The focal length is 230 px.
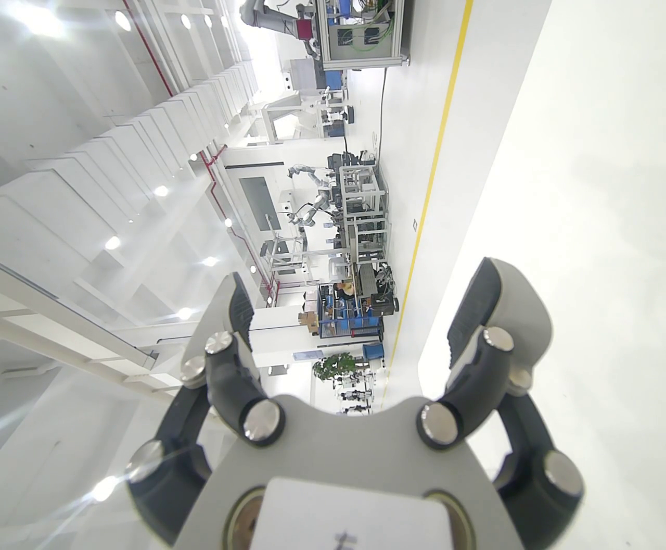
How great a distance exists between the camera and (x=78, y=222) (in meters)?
3.535

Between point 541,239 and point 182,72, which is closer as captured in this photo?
point 541,239

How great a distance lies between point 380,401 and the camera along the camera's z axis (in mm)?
6576

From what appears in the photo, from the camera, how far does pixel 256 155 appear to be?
651.7cm

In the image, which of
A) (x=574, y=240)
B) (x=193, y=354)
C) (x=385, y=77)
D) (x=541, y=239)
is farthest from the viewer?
(x=385, y=77)

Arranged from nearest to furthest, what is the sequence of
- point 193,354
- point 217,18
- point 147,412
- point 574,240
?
1. point 193,354
2. point 574,240
3. point 147,412
4. point 217,18

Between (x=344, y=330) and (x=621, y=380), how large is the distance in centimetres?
591.5

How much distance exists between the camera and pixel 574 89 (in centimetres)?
20.7

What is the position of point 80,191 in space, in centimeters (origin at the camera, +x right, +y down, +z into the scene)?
(-419.7, -100.3, 355.9)

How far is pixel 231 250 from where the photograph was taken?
6.839 m

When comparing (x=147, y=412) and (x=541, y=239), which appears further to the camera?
(x=147, y=412)

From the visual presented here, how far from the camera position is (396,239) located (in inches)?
156.14

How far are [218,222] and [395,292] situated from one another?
542.5 cm

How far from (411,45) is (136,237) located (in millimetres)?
5543

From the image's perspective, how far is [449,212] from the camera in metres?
2.063

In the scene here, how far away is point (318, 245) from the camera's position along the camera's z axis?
215.01 inches

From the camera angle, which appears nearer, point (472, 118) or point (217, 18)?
point (472, 118)

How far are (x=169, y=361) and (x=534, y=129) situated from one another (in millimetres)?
6780

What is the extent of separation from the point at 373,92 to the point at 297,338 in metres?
5.651

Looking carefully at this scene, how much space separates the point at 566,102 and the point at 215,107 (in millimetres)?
6892

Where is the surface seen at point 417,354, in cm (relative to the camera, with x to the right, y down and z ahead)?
(91.3, 137.6, 326.6)

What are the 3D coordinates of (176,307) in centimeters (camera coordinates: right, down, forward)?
(-414.8, 116.8, 541.9)

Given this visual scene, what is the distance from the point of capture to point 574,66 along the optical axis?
0.204m
